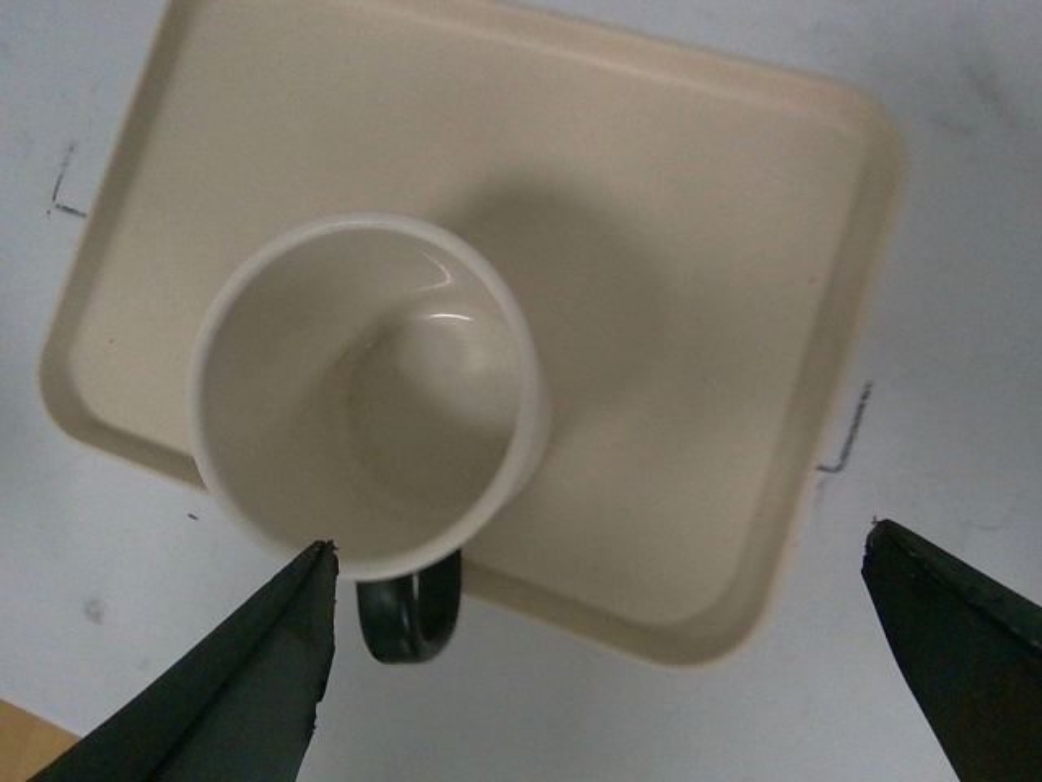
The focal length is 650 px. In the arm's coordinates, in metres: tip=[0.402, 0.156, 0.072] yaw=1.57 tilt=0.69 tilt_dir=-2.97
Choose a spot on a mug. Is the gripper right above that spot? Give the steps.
Mug: at (367, 393)
Spot straight below the gripper: (593, 519)
Gap right in the image ≈ -0.089 m
Gap up in the image ≈ 0.048 m
Image right, in the arm's axes = (cos(yaw), sin(yaw)) = (cos(1.57), sin(1.57)) = (0.001, 1.000)
Image up, in the arm's axes = (-sin(yaw), cos(yaw)) = (-1.000, 0.001)
Move = gap right · image right + gap up · image up = -0.089 · (0.001, 1.000) + 0.048 · (-1.000, 0.001) = (-0.048, -0.089) m
Goal = tip + move = (0.402, 0.156) + (-0.048, -0.089) = (0.354, 0.067) m
Distance to move = √((-0.048)² + (-0.089)²) = 0.101 m
Lined up (within 0.02 m)? 0.101 ≥ 0.02, so no
